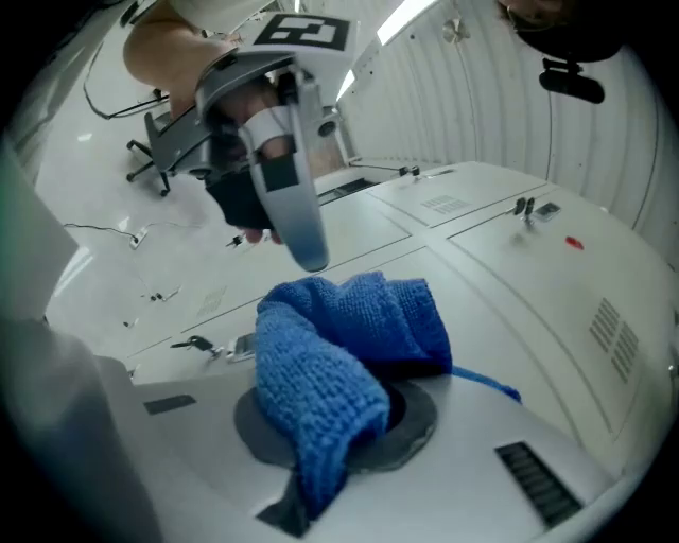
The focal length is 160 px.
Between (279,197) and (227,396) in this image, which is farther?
(227,396)

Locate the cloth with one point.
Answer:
[341, 349]

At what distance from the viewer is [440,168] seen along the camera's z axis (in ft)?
1.35

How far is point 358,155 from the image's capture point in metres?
3.64

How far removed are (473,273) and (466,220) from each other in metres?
0.11

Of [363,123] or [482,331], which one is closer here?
[482,331]

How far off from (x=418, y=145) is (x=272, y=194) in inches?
106.74

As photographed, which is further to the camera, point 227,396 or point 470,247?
point 470,247

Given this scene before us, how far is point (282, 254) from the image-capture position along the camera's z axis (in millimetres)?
280

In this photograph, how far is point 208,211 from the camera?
5.587ft

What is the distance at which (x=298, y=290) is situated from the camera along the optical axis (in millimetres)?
86

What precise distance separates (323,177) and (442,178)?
13.273ft

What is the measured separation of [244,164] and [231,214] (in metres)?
0.04

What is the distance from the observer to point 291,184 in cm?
7.7

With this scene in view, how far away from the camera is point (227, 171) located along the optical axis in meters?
0.10

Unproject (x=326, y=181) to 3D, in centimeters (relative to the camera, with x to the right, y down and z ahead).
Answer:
(-34.6, -217.9, 362.8)

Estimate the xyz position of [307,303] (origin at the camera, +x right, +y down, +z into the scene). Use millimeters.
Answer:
(-18, 18, 83)

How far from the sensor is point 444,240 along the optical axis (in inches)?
6.82
